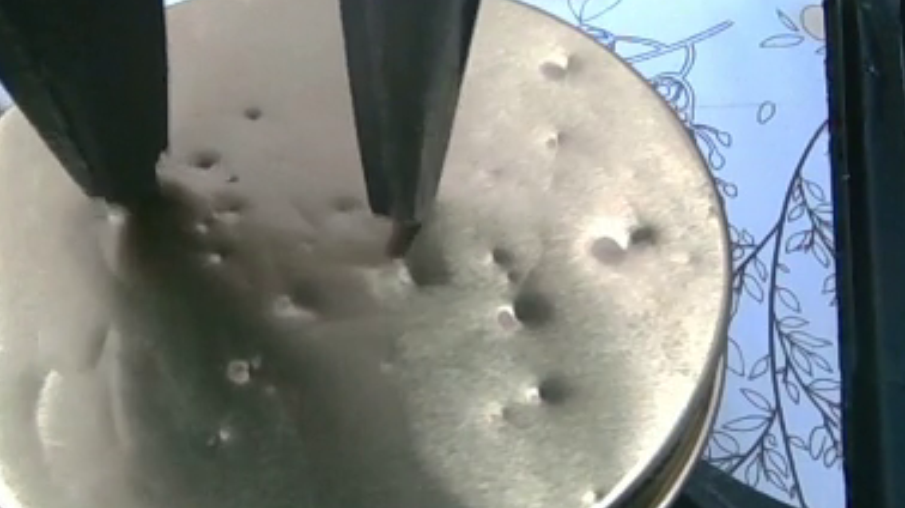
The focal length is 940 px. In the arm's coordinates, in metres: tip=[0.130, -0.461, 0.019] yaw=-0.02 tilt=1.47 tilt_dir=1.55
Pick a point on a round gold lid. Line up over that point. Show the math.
Round gold lid: pixel (317, 363)
Where the gripper would land: (336, 433)
Gap right in the image ≈ -0.003 m
Gap up in the image ≈ -0.024 m, after correcting for the viewing angle (in raw pixels, the point is above the landing spot)
Image right, in the arm's axes = (cos(yaw), sin(yaw)) = (cos(-0.02), sin(-0.02)) = (1.000, -0.020)
Image up, in the arm's axes = (-sin(yaw), cos(yaw)) = (0.020, 1.000)
Move = gap right * image right + gap up * image up = -0.003 * (1.000, -0.020) + (-0.024) * (0.020, 1.000) = (-0.003, -0.024) m
Target = tip + move = (0.130, -0.461) + (-0.003, -0.024) = (0.127, -0.485) m
Length of the move = sqrt((-0.003)^2 + (-0.024)^2) = 0.024 m
Already lined up (within 0.02 m)? 0.024 >= 0.02, so no
